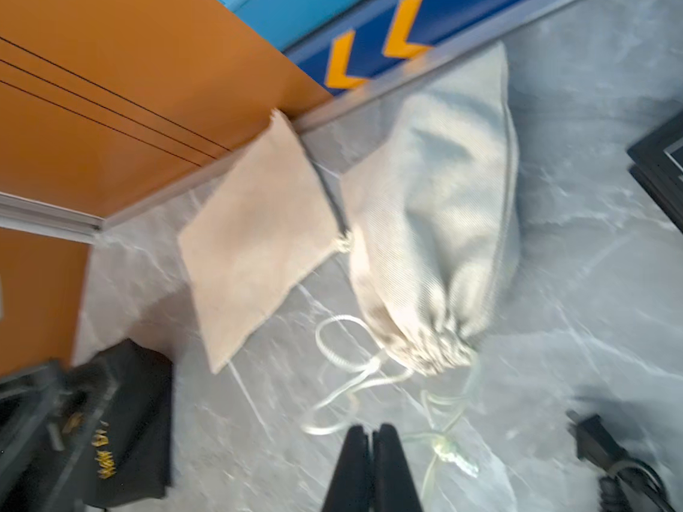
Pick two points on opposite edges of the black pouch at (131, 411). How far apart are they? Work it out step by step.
Real size ≈ 17.9 cm
Opposite edges: (125, 503), (137, 344)
Size in the image = √((137 - 125)² + (503 - 344)²) = 159 px
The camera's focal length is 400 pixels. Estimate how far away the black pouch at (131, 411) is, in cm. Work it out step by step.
Depth = focal length × real size / size in the image = 400 × 17.9 / 159 = 45.0 cm
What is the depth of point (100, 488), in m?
0.48
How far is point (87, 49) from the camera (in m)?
0.42
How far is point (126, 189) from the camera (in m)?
0.70
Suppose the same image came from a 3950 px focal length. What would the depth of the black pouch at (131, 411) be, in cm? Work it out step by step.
Depth = focal length × real size / size in the image = 3950 × 17.9 / 159 = 444.7 cm
